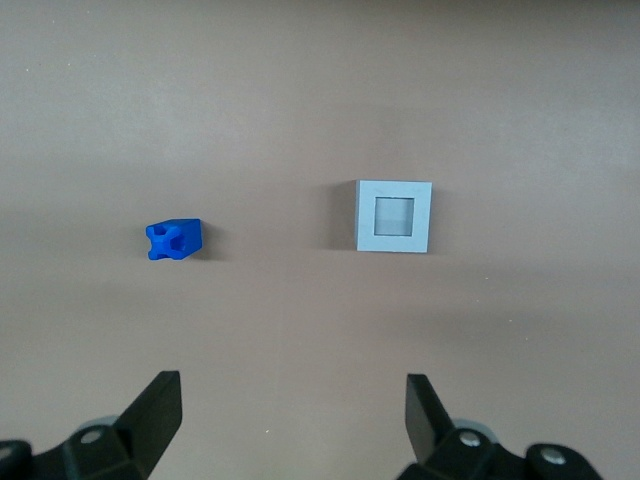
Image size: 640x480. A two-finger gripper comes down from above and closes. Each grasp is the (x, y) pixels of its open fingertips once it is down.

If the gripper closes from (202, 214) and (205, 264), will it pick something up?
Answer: No

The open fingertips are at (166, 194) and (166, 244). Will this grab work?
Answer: No

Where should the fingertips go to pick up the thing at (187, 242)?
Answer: [[168, 211], [172, 267]]

